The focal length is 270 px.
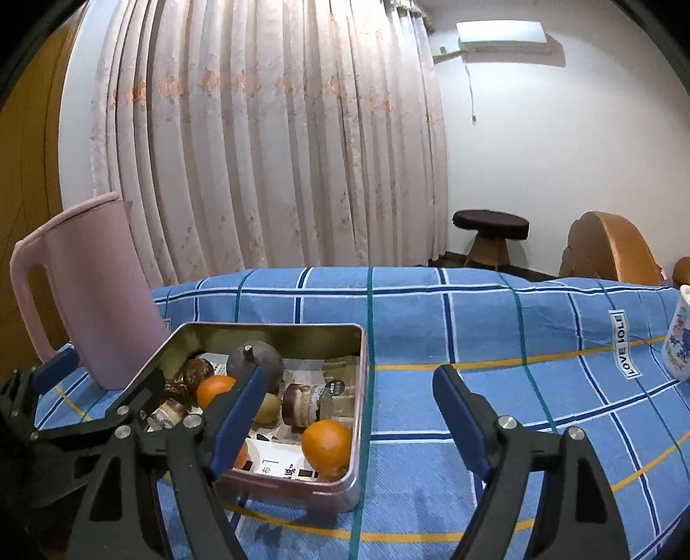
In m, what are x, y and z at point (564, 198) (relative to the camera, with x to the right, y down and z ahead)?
(1.832, -0.832, 1.561)

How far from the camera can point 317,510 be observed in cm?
12.3

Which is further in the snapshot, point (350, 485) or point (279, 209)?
point (279, 209)

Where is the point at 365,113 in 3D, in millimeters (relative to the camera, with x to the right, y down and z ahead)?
(100, -1047, 1244)

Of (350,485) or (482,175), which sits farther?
(482,175)

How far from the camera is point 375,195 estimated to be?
146.4 cm

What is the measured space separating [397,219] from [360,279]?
1.54m

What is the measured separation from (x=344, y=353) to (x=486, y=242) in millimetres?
1847

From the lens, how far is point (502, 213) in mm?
1827

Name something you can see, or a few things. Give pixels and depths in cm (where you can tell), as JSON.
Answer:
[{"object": "metal tin", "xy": [361, 388], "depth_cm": 16.6}, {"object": "stool", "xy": [492, 233], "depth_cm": 163.8}, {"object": "tall pink jug", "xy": [86, 293]}, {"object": "wooden chair", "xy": [604, 246]}, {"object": "small brown kiwi-like fruit", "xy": [268, 407]}, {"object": "patterned cup", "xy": [679, 345]}]

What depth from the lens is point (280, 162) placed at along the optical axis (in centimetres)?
99.1

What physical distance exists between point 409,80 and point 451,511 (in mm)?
2226

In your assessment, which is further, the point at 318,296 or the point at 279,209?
the point at 279,209

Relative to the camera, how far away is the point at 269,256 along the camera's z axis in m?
1.14

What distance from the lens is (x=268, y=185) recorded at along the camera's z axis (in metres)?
1.02

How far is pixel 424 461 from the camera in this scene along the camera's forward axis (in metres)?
0.15

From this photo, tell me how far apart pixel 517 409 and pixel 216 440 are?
220mm

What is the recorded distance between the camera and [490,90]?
151.6cm
